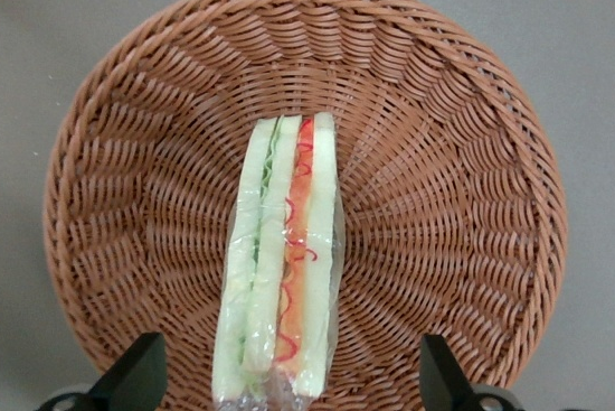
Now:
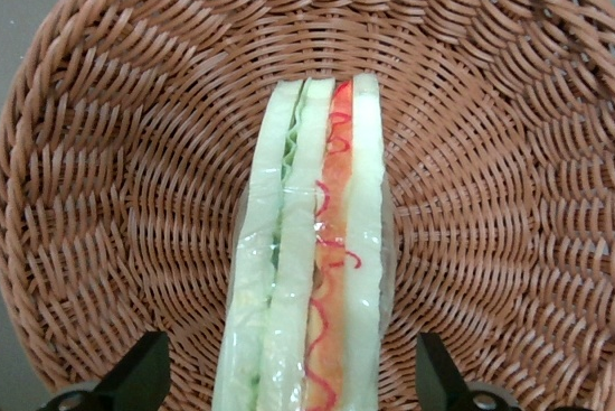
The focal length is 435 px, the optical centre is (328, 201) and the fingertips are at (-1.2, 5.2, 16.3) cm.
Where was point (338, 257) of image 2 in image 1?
[300, 253]
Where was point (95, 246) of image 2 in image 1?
[122, 251]
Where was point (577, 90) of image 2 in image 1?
[484, 119]
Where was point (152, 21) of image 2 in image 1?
[160, 79]
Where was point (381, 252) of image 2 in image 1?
[332, 249]
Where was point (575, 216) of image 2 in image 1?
[495, 215]
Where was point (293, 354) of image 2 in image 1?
[266, 319]
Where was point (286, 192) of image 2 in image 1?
[264, 207]
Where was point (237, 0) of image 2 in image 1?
[224, 58]
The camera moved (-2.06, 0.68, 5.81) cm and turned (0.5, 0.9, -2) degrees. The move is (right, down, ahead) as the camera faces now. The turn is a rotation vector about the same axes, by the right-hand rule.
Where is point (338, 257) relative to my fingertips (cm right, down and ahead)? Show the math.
In image 1: (300, 253)
Lens distortion: small
With the camera's turn undone = (300, 253) rotated by (-0.5, -0.9, 2) degrees = (291, 256)
Shift in x = 291 - 338 = -47 px
Pixels from centre = 291 - 328 = -37 px
Depth = (focal length * move right - pixels from centre * move ahead) / shift = (435 * (-2.06) - (-37) * 5.81) / (-47) = (-896.1 - (-214.97)) / (-47) = -681.13 / (-47) = 14.5 cm
Right of the camera = (x - centre x) * depth / focal length = (338 - 328) * 14.5 / 435 = 0.3 cm
Down from the camera = (y - centre y) * depth / focal length = (257 - 201) * 14.5 / 435 = 1.9 cm
Offset = (right, down, depth) - fingertips = (0.3, 1.9, 14.5) - (-1.2, 5.2, 16.3) = (1.5, -3.3, -1.8) cm
Would closing now pinch that exact spot? no
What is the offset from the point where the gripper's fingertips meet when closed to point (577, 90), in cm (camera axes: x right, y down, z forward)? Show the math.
In image 1: (484, 119)
Lens distortion: small
With the camera's turn undone = (484, 119) rotated by (-0.5, -0.9, 2) degrees = (479, 129)
Shift in x = 479 - 577 = -98 px
Pixels from centre = 479 - 328 = 151 px
Depth = (focal length * move right - pixels from centre * move ahead) / shift = (435 * (-2.06) - 151 * 5.81) / (-98) = (-896.1 - 877.31) / (-98) = -1773.41 / (-98) = 18.1 cm
Right of the camera: about 10.5 cm
Down from the camera: about -4.7 cm
Offset = (right, down, depth) - fingertips = (10.5, -4.7, 18.1) - (-1.2, 5.2, 16.3) = (11.7, -9.9, 1.8) cm
Would closing now pinch that exact spot? no
